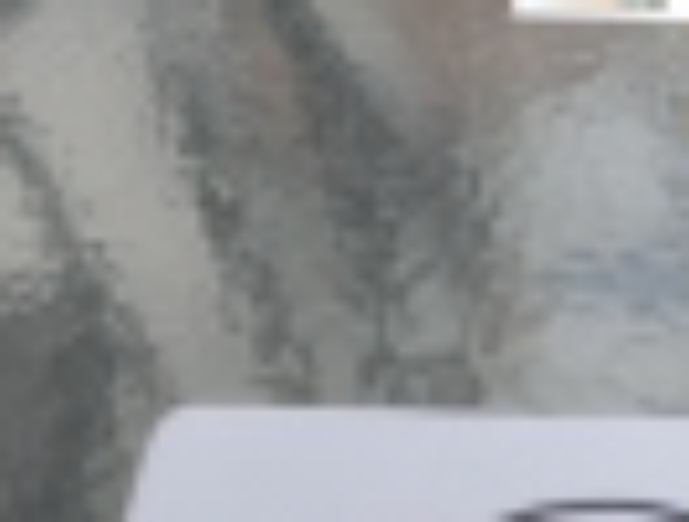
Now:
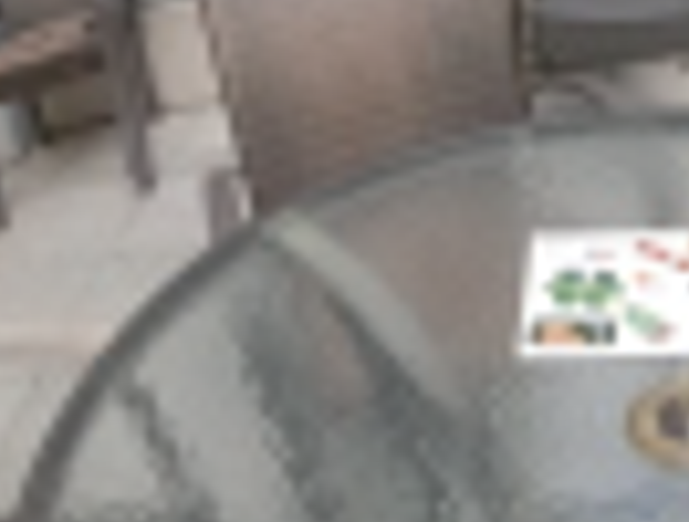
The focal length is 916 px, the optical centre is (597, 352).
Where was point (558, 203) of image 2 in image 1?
out of view
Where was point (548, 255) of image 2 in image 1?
out of view
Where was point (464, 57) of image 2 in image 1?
out of view
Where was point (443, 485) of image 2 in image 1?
[374, 197]
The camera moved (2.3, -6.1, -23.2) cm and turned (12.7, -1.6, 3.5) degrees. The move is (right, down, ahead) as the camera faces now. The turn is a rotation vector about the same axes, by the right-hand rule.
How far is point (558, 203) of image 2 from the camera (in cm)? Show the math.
Match in image 1: out of view, so can't triangulate
Depth ~ 79.9 cm
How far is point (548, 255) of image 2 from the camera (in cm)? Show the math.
Match in image 1: out of view, so can't triangulate
Depth ~ 73.6 cm
